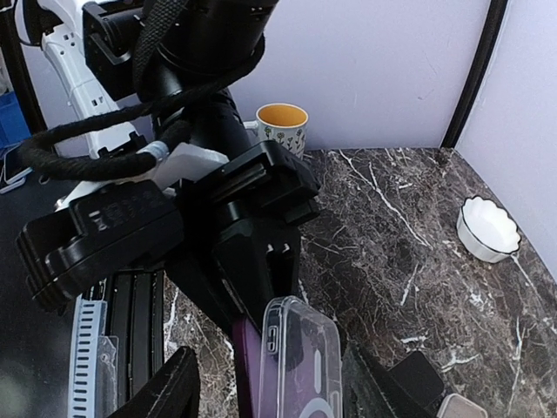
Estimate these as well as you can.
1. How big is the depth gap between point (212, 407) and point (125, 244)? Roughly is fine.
0.20 m
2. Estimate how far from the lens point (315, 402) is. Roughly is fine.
0.12 m
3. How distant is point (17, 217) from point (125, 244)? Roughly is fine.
0.57 m
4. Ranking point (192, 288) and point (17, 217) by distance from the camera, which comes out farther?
Point (17, 217)
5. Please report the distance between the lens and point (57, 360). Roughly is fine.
0.28 m
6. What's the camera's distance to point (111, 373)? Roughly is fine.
0.28 m
